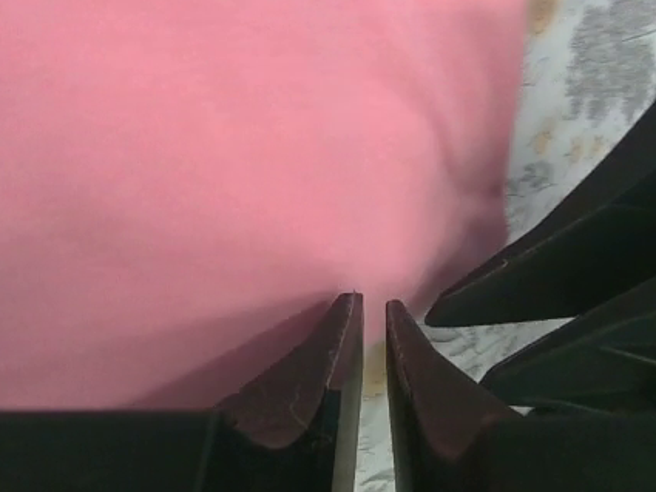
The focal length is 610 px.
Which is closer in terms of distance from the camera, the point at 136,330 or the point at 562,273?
the point at 136,330

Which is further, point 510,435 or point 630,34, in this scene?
point 630,34

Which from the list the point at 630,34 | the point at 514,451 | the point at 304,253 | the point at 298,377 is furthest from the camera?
the point at 630,34

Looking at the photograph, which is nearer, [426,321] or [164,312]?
[164,312]

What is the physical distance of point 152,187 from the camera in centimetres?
12.2

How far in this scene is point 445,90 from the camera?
0.19 meters

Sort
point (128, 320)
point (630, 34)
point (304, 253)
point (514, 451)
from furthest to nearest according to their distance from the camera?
point (630, 34) > point (304, 253) > point (128, 320) > point (514, 451)

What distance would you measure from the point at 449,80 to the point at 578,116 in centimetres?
16.6

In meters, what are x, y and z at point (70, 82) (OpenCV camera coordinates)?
(-0.045, -0.028, 0.108)

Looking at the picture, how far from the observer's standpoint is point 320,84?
14.8 centimetres

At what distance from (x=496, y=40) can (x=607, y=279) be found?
9.0cm

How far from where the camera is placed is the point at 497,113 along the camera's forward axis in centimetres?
21.7

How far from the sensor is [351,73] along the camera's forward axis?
6.10 inches

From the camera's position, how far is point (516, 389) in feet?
0.53

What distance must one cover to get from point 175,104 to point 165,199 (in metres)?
0.02

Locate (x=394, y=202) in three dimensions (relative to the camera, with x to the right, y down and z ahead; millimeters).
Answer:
(20, -13, 177)

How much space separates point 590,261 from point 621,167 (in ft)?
0.10

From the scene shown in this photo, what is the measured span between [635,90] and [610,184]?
237 millimetres

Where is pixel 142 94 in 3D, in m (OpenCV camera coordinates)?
(-0.035, -0.029, 0.117)

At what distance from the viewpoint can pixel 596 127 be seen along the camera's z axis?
0.34 m

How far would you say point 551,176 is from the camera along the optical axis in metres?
0.31

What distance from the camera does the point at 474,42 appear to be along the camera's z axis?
0.634 ft
